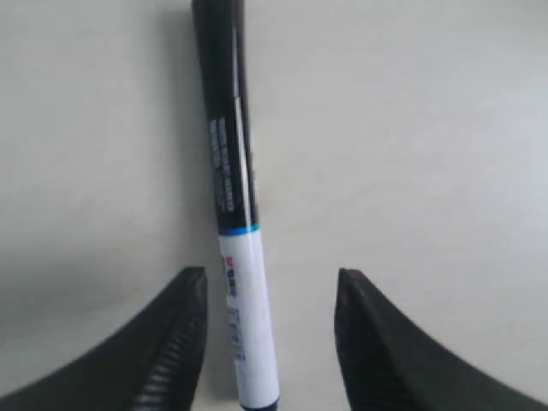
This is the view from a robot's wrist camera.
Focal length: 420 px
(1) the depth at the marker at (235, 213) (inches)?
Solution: 6.0
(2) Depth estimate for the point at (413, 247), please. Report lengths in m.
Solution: 0.176
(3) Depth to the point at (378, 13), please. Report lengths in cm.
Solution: 16.2
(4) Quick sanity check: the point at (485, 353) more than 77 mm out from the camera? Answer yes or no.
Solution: Yes
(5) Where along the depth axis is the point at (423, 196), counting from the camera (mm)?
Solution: 174
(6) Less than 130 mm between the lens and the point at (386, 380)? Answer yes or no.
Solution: Yes
